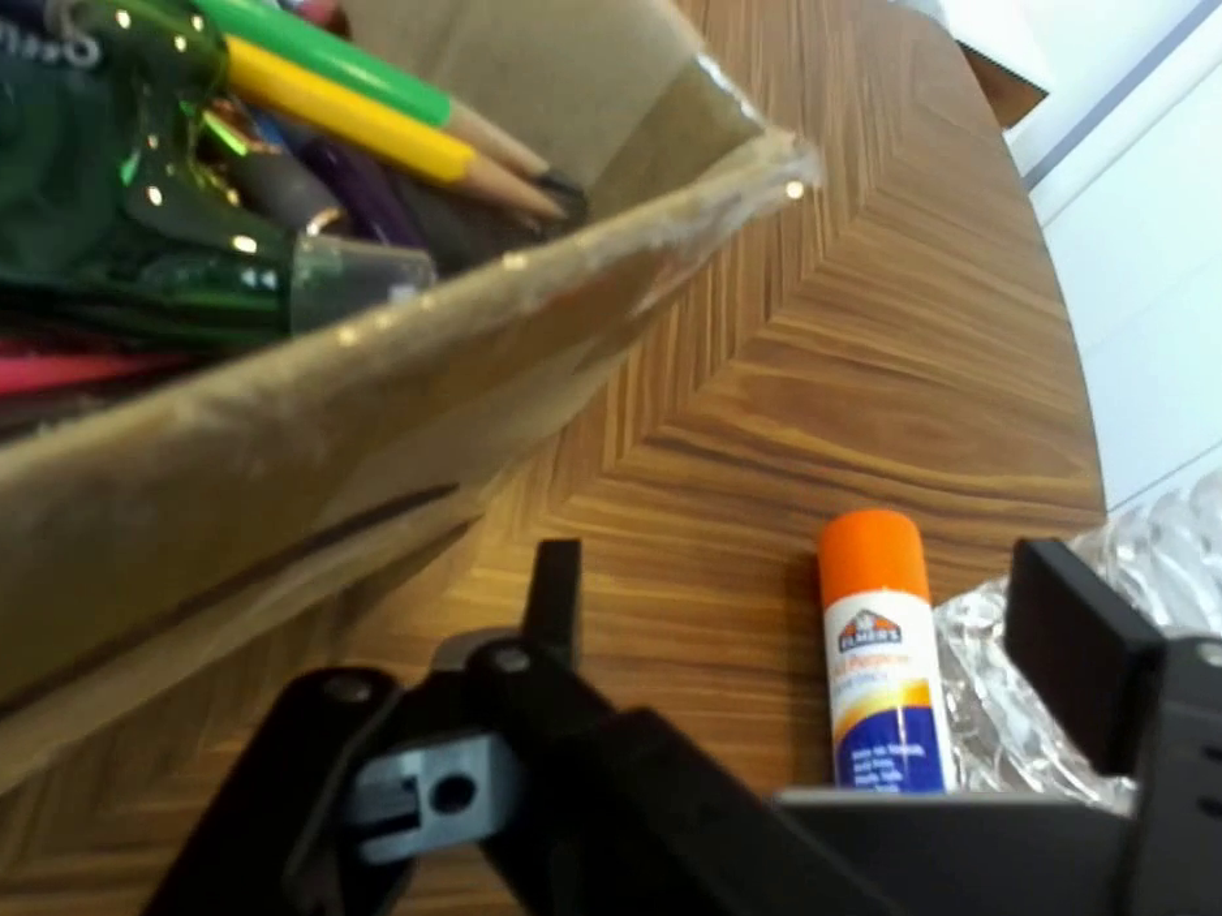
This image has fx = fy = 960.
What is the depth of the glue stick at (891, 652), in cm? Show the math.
True size: about 2.5 cm
Edge pixels: (826, 662), (936, 646)
Size in pixels = sqrt((936 - 826)^2 + (662 - 646)^2) = 111 px
Distance = focal length * true size / size in pixels = 960 * 2.5 / 111 = 21.6 cm
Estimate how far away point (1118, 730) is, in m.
0.13
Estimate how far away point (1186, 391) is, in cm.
174.9
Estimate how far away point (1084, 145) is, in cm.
210.1
